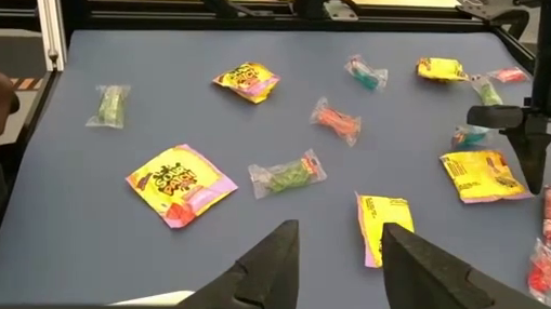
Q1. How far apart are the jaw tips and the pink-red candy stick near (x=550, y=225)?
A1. 35.3 cm.

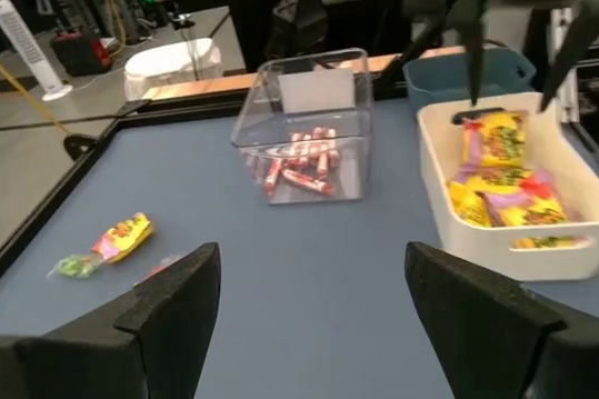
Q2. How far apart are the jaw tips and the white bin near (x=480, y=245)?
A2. 23.4 cm.

